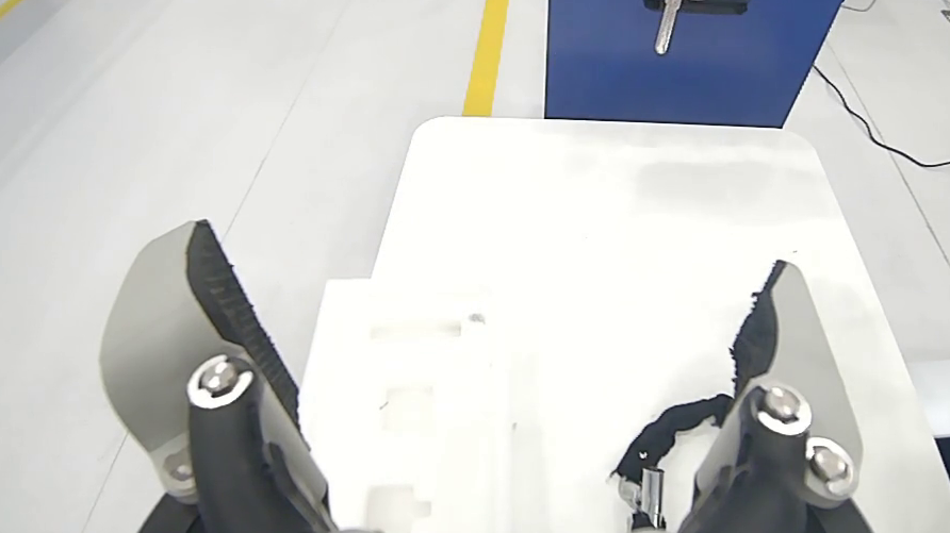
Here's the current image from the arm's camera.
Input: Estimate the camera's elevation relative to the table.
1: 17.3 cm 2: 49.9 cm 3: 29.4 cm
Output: 2
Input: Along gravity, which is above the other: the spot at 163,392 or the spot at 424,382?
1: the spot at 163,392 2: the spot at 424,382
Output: 1
